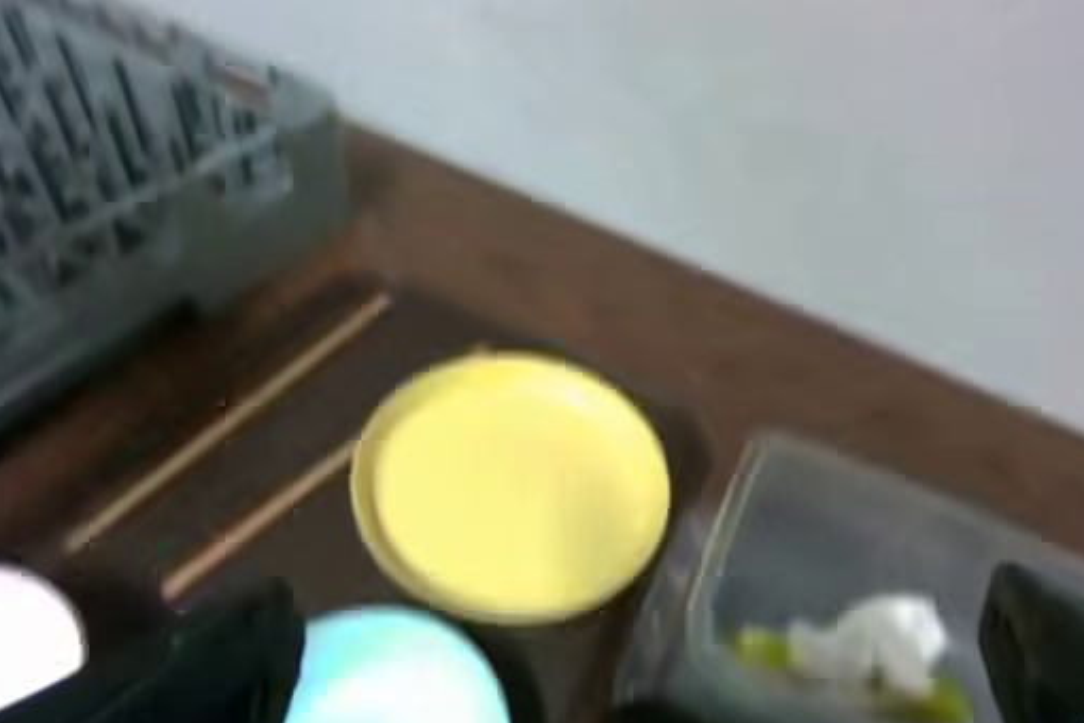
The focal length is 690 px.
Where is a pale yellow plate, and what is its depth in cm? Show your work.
Pixel: (509, 475)
Edge pixels: (351, 488), (668, 488)
Apparent span = 668 - 351 = 317 px
True span ≈ 18.4 cm
Distance from the camera = focal length × true span / apparent span = 690 × 18.4 / 317 = 40.1 cm
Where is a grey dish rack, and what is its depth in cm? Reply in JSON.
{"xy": [149, 164], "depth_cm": 55.0}
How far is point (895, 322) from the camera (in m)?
0.579
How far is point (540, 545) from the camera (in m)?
0.399
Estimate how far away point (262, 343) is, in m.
0.459
